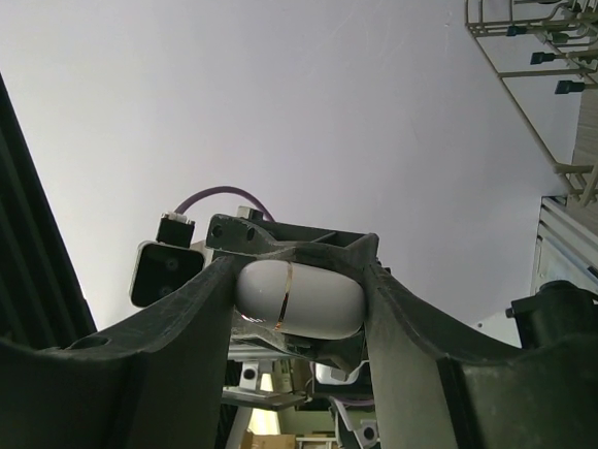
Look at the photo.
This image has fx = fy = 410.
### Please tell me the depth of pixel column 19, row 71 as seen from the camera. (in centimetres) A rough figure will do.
approx. 70 cm

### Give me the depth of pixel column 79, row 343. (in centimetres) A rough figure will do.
approx. 7 cm

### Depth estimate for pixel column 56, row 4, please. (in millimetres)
approx. 649 mm

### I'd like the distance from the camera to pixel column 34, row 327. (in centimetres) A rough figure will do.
approx. 220 cm

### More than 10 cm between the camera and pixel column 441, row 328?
no

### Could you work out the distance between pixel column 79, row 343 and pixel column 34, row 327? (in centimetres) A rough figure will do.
approx. 260 cm

